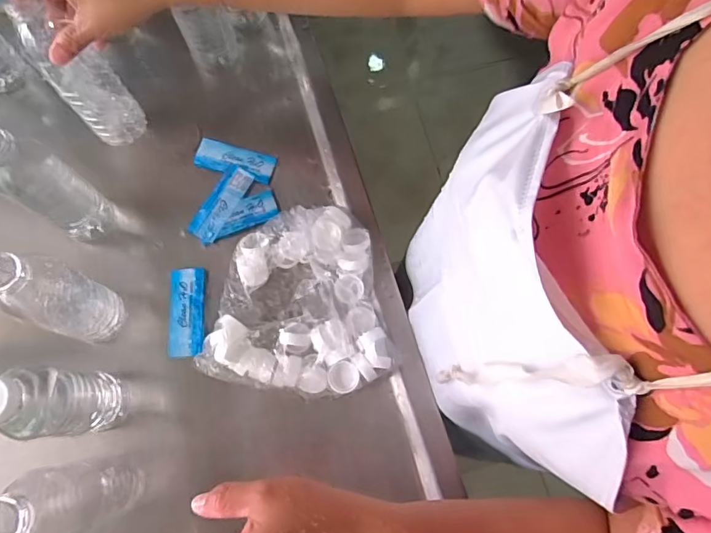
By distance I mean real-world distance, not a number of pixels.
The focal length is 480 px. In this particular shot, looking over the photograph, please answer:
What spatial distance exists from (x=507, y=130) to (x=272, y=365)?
315mm

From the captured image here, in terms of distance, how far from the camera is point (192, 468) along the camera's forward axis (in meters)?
0.494

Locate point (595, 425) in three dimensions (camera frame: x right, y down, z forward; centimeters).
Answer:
(12.3, 8.1, 25.1)

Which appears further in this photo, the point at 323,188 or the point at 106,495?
the point at 323,188

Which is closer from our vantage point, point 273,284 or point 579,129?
point 579,129

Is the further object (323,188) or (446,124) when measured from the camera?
(446,124)

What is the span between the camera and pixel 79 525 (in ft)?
1.448

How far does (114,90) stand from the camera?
1.719 ft

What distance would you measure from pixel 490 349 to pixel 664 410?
0.102m

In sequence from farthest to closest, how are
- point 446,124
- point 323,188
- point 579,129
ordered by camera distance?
point 446,124 > point 323,188 > point 579,129

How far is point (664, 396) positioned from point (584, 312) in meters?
0.051

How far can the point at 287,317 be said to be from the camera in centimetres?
52.3

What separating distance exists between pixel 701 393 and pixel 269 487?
0.244 m

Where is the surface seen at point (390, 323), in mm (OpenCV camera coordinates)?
(37, 61, 517)

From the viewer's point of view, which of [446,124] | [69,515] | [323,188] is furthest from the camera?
[446,124]

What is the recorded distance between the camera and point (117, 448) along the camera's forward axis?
48.2 cm

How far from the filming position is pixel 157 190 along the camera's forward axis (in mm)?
571

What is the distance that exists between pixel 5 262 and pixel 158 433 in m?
0.234

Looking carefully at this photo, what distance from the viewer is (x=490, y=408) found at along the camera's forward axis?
32.1 centimetres

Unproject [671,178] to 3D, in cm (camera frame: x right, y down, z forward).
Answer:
(13.6, -3.8, 21.0)

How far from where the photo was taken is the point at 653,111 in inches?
8.51

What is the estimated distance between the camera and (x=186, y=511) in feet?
1.573

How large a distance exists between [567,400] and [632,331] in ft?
0.178
